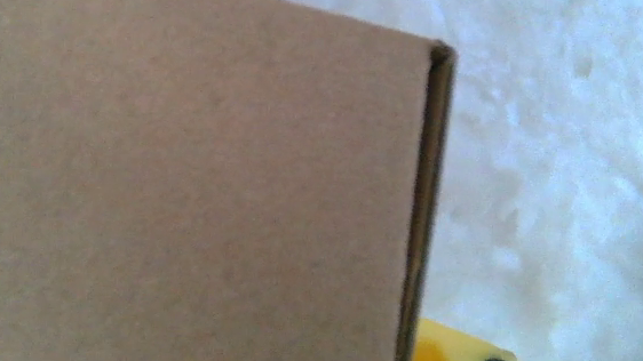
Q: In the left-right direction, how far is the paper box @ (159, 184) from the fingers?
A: 1.4 centimetres to the left
